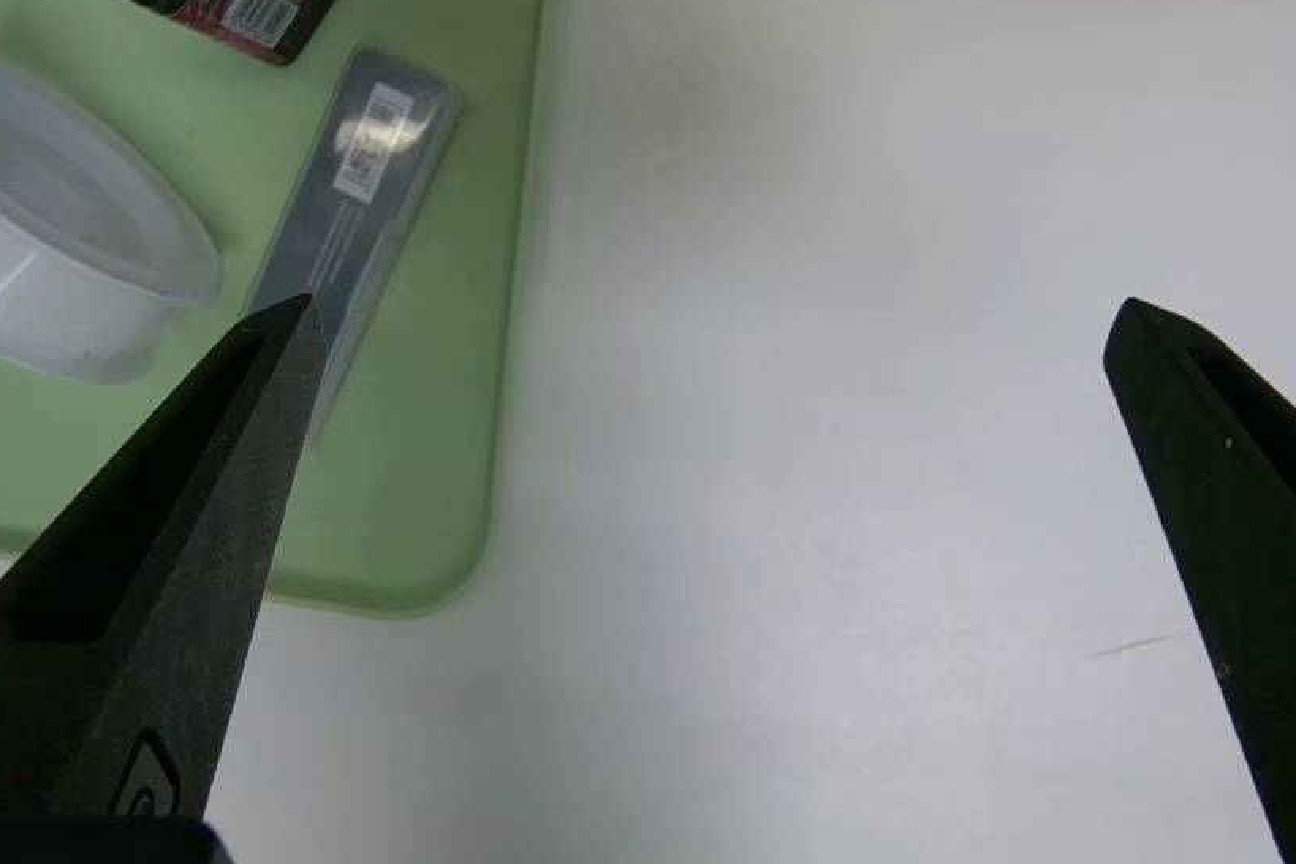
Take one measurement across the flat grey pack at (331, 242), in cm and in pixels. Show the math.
Real span ≈ 3.6 cm
Edges: (282, 221), (391, 268)
Span in pixels = sqrt((391 - 282)^2 + (268 - 221)^2) = 119 px
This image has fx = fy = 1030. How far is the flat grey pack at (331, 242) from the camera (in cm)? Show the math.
Distance = focal length * real span / span in pixels = 1030 * 3.6 / 119 = 31.2 cm
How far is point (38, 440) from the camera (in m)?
0.344
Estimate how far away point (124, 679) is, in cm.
6.9
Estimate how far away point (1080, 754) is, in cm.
31.8
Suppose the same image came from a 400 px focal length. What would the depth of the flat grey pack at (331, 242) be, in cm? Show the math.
Distance = focal length * real span / span in pixels = 400 * 3.6 / 119 = 12.1 cm
